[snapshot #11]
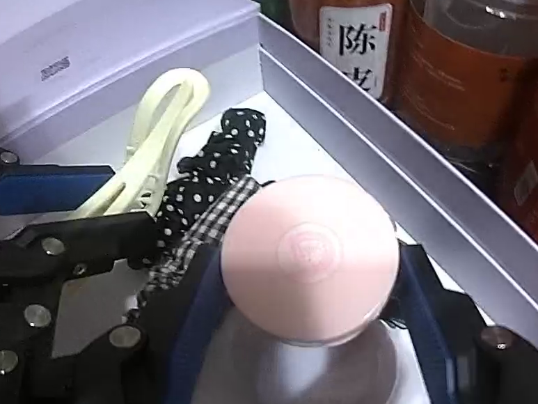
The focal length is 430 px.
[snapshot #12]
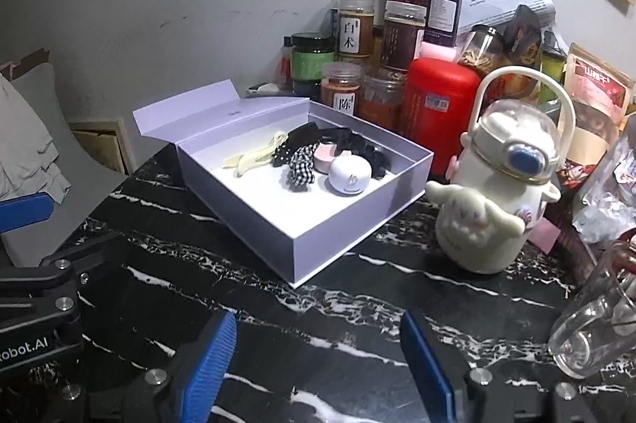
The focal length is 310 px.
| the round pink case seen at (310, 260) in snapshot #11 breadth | 2 in |
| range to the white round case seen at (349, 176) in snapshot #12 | 14 in |
